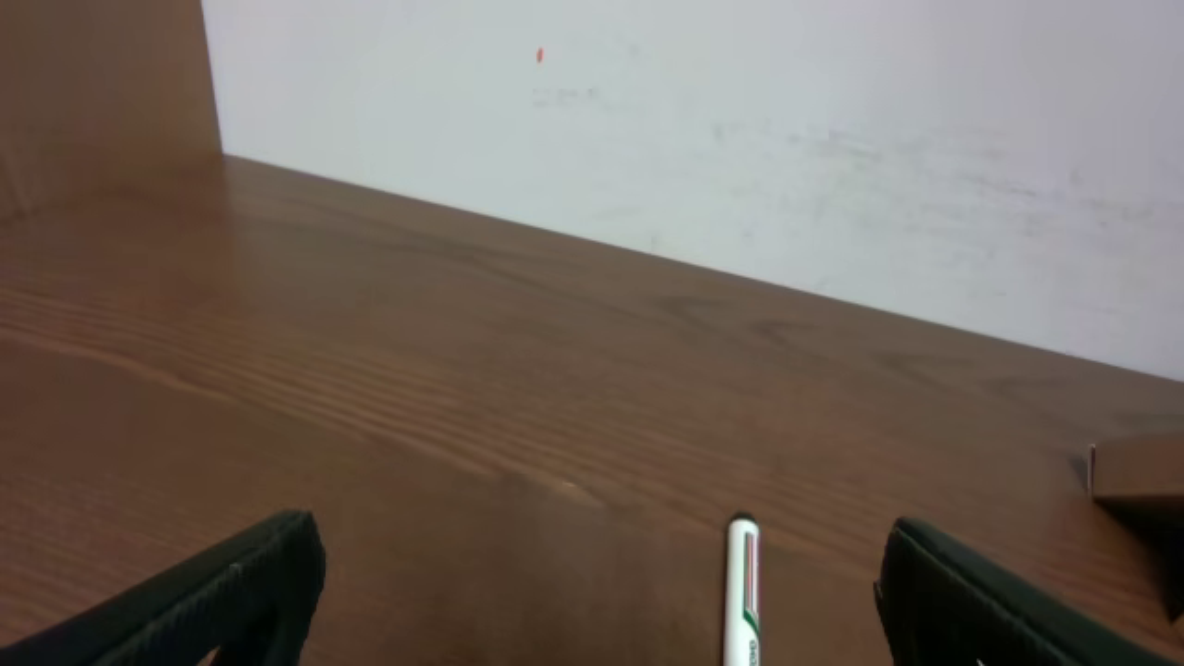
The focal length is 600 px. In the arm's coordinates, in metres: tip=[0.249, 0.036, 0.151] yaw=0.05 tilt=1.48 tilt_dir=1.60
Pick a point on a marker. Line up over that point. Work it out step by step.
Marker: pixel (742, 589)
Spot straight below the gripper: below the picture
Offset right in the picture: about 0.096 m
Offset up in the picture: about 0.111 m
Picture right, in the arm's axes = (cos(yaw), sin(yaw)) = (cos(0.05), sin(0.05)) = (0.999, 0.050)
Picture up, in the arm's axes = (-sin(yaw), cos(yaw)) = (-0.050, 0.999)
Move = offset right * picture right + offset up * picture up = 0.096 * (0.999, 0.050) + 0.111 * (-0.050, 0.999) = (0.090, 0.116) m
Goal = tip + move = (0.249, 0.036) + (0.090, 0.116) = (0.339, 0.152) m
Length of the move = sqrt(0.090^2 + 0.116^2) = 0.147 m
Lined up already (within 0.02 m)? 0.147 >= 0.02, so no
